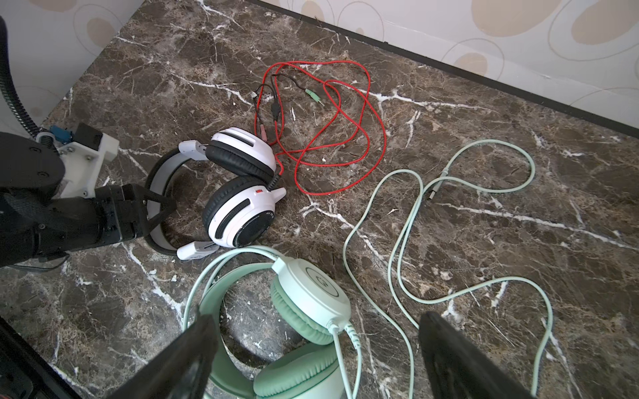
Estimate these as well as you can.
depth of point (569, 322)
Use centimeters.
29 centimeters.

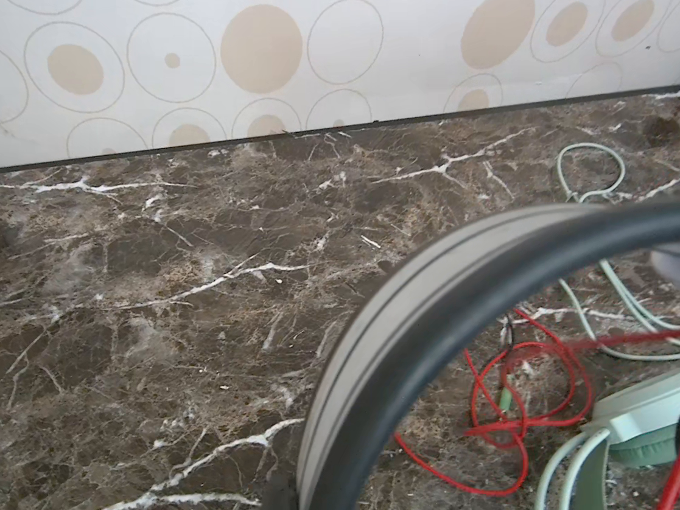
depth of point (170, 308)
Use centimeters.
41 centimeters.

